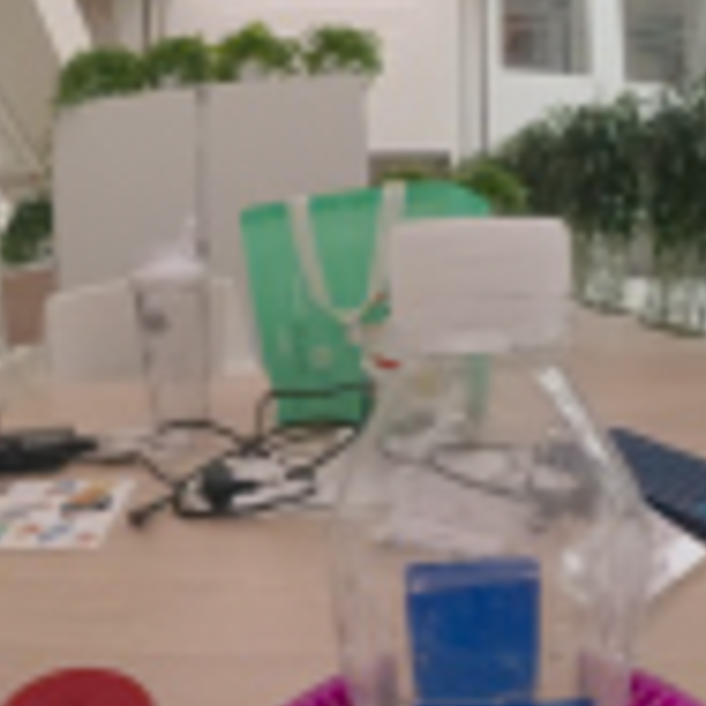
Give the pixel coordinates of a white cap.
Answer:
(476,281)

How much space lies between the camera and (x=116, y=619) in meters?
0.36

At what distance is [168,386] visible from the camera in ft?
2.35

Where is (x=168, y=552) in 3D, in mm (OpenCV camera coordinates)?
(-138, 139, 447)

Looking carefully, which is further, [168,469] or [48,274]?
[48,274]

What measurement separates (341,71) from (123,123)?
1087mm

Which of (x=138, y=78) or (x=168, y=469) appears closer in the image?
(x=168, y=469)

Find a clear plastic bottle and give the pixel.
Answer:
(484, 589)

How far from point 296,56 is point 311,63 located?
0.09m

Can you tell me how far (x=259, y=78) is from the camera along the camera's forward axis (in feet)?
9.84

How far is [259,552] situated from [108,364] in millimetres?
860

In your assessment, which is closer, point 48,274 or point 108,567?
point 108,567

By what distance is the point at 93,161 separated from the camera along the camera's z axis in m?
2.90

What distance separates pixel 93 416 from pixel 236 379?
26.9 cm

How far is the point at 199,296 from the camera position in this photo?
0.71 meters

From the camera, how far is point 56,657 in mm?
314

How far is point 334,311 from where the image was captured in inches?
27.80

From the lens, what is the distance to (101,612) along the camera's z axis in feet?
1.19

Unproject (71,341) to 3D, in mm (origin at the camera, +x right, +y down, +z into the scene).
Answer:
(-547, -31, 1182)
